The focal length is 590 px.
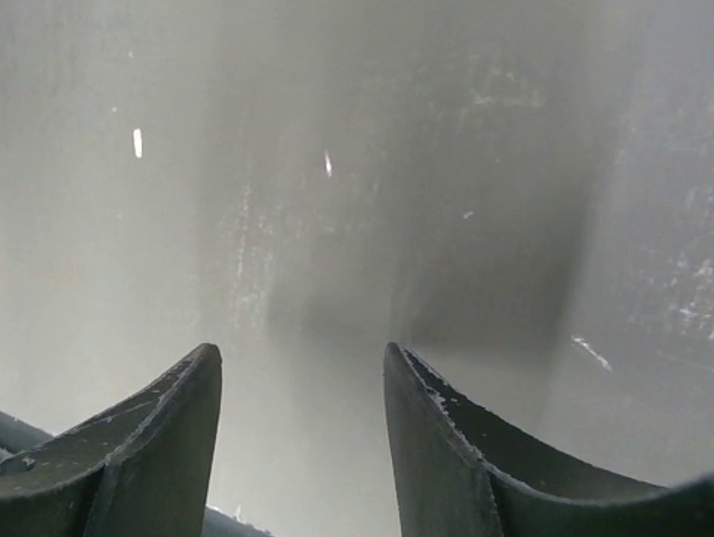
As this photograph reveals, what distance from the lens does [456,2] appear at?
0.433 feet

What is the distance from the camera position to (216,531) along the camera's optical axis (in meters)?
0.20

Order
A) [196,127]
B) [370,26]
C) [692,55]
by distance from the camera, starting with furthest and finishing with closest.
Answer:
1. [196,127]
2. [370,26]
3. [692,55]

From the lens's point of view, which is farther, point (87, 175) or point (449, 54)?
point (87, 175)

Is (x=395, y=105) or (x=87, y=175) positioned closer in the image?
(x=395, y=105)

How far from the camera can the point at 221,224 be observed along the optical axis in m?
0.17

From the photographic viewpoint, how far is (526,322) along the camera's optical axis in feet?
0.47

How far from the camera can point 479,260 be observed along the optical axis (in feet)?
0.47

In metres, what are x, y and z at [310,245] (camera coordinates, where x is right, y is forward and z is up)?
(-0.013, 0.159, 0.006)

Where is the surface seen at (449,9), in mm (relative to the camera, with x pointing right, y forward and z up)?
(21, 133, 58)

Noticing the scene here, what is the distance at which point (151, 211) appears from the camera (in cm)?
17.5

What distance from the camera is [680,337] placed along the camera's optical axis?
5.20 inches

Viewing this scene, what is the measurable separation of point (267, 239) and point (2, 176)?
106 millimetres

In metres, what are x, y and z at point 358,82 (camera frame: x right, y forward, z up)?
(0.000, 0.144, 0.045)

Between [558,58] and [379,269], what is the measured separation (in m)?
0.06

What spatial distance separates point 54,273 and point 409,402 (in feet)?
0.47

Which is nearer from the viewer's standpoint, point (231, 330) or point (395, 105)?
point (395, 105)

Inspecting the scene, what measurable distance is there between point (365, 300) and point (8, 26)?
0.472 ft

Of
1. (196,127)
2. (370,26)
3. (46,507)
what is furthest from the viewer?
(196,127)

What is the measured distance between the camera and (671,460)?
5.46 inches

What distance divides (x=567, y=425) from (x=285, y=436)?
0.264 ft

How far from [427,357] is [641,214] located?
0.199 ft

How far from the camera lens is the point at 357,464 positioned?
0.17m
